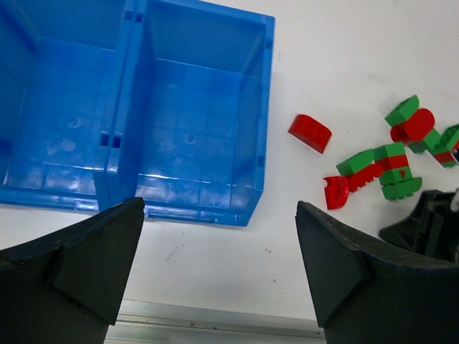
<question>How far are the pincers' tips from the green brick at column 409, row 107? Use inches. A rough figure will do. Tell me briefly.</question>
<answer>The green brick at column 409, row 107 sits 17 inches from the gripper's fingertips.</answer>
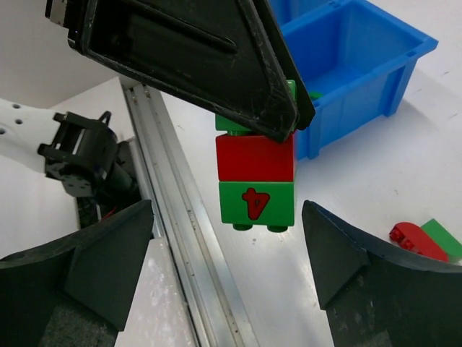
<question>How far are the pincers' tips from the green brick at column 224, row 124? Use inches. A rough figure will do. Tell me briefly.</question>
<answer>The green brick at column 224, row 124 sits 2 inches from the gripper's fingertips.</answer>
